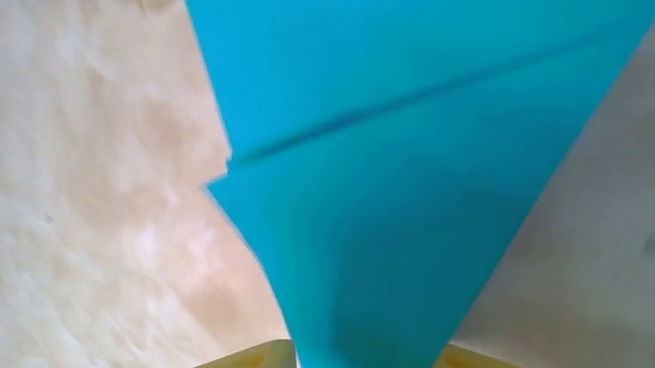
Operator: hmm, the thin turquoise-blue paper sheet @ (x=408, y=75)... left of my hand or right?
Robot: right
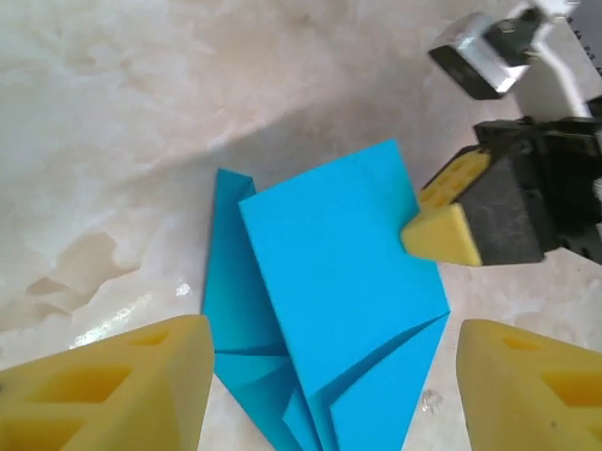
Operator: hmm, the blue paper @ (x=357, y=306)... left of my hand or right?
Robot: right
